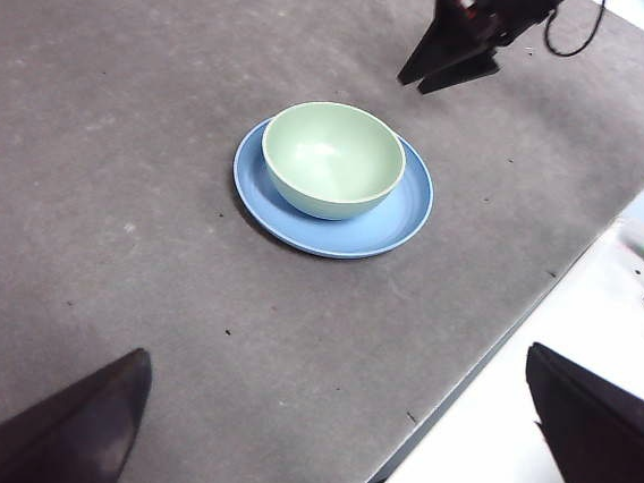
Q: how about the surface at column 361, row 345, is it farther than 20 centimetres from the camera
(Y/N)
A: Y
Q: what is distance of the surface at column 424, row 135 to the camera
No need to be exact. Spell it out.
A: Sixty-one centimetres
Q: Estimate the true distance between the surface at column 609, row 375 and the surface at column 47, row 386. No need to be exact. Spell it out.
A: Forty-five centimetres
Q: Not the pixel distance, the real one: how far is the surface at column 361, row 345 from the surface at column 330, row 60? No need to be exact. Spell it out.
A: Forty centimetres
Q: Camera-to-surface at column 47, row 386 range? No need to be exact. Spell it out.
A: Thirty-seven centimetres
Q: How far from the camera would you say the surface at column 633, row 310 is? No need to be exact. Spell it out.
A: Forty-nine centimetres
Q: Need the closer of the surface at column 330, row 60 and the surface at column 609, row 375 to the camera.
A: The surface at column 609, row 375
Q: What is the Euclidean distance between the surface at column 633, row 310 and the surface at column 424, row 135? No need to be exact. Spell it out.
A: Twenty-nine centimetres
